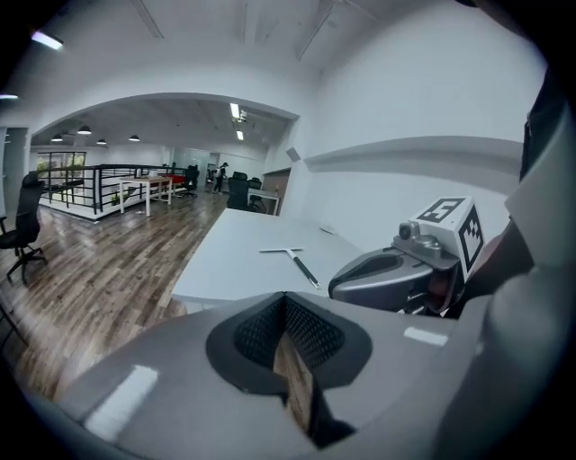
[request] Compute the depth of the surface at (368, 181) in camera coordinates.
1. 0.47 m
2. 0.94 m
[reply] 2. 0.94 m
[request] In this image, which is closer: the surface at (338, 154) or the surface at (191, 127)?
1. the surface at (338, 154)
2. the surface at (191, 127)
[reply] 1. the surface at (338, 154)
[request] Is the surface at (346, 191) out past 0.7 m from the camera?
1. No
2. Yes
[reply] 2. Yes
[request] From this vantage point, how far off is the surface at (300, 170)?
1. 1.87 m
2. 2.74 m
[reply] 1. 1.87 m
[request] Work out whether the surface at (296, 181) or the surface at (197, 210) is the more distant one.
1. the surface at (296, 181)
2. the surface at (197, 210)
[reply] 2. the surface at (197, 210)
[request] Give the 3D distance separating the surface at (346, 191) and the surface at (191, 127).
1. 10.79 m
2. 6.06 m
3. 19.22 m
[reply] 2. 6.06 m
[request] How distant is the surface at (300, 170) from the surface at (296, 181)?
1. 0.32 m
2. 0.62 m
3. 1.20 m
4. 0.17 m
[reply] 4. 0.17 m
